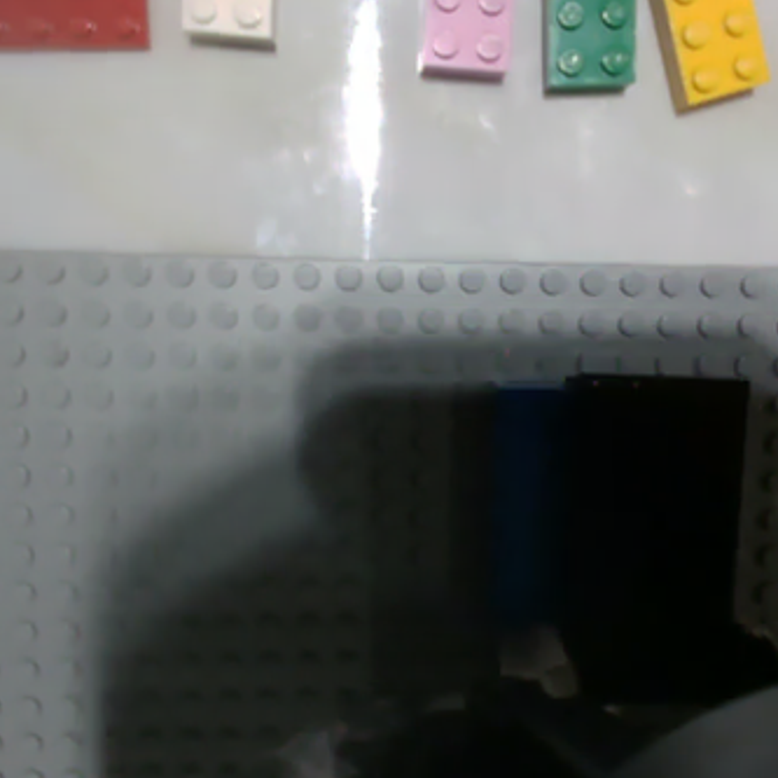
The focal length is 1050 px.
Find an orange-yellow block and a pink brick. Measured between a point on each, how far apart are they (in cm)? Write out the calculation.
Orange-yellow block: at (706, 66), depth ≈ 19.6 cm
Pink brick: at (477, 38), depth ≈ 19.4 cm
Offset across the image ≈ 4.3 cm
Depth offset = 19.6 - 19.4 = 0.2 cm
Total distance = √(offset across the image² + depth offset²) = √(4.3² + 0.2²) = 4.3 cm
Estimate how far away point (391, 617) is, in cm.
21.6
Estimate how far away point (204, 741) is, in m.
0.22
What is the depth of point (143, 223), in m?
0.20
